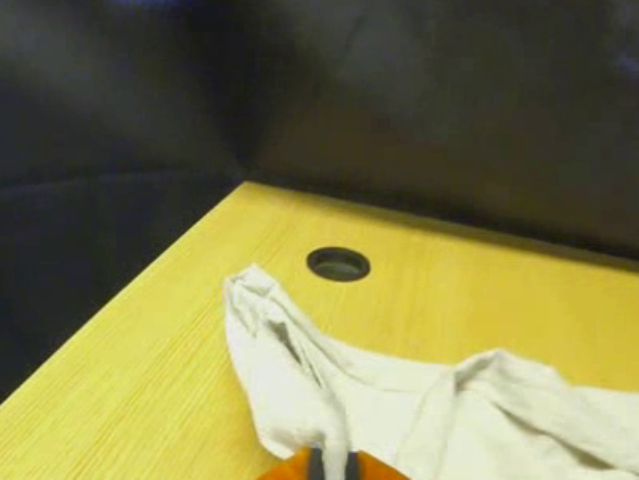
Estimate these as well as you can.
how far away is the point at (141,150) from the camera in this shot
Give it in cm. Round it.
51 centimetres
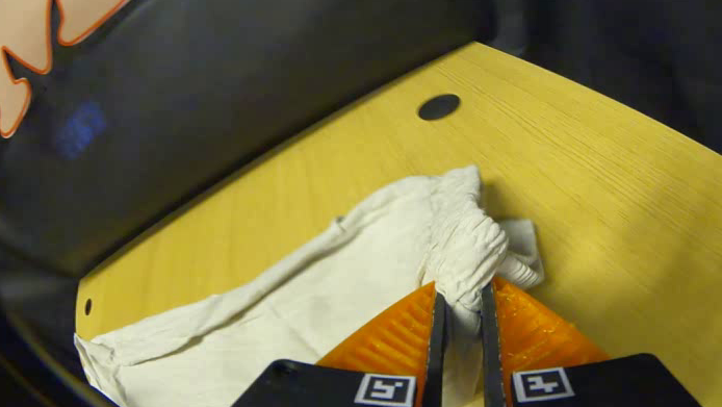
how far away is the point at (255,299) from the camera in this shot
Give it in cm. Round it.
28 centimetres
